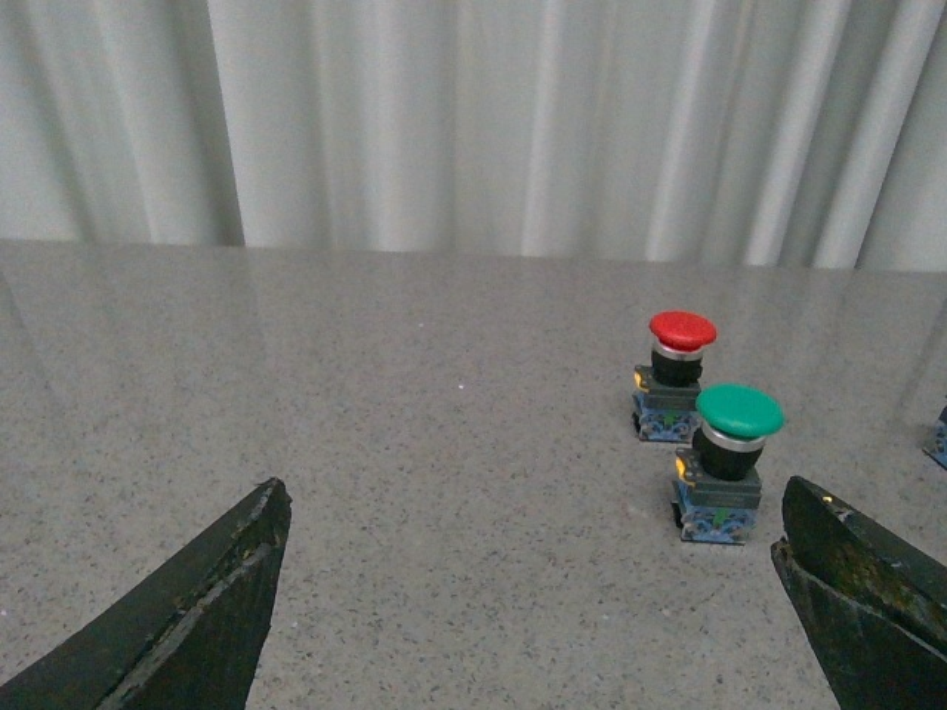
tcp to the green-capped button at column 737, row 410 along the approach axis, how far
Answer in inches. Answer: 6 in
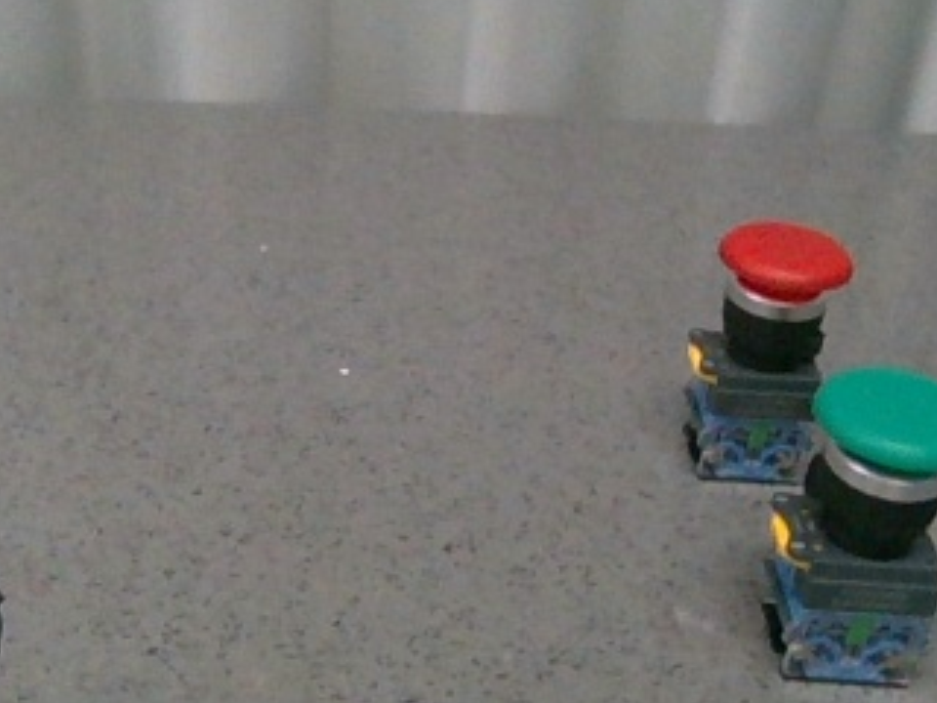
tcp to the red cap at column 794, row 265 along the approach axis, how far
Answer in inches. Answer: 9 in
